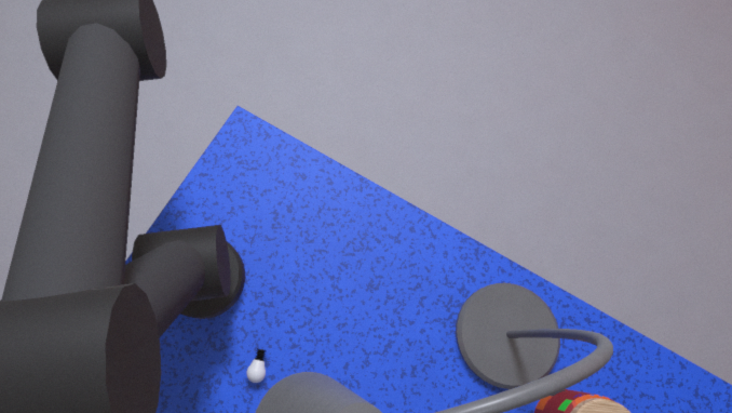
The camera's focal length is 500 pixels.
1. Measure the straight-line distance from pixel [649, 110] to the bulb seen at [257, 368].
162.1 centimeters
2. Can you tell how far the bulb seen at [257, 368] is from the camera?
61.5 centimeters
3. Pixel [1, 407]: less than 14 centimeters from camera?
No
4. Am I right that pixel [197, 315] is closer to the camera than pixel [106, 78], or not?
No
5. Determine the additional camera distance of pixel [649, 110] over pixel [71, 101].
137.1 centimeters
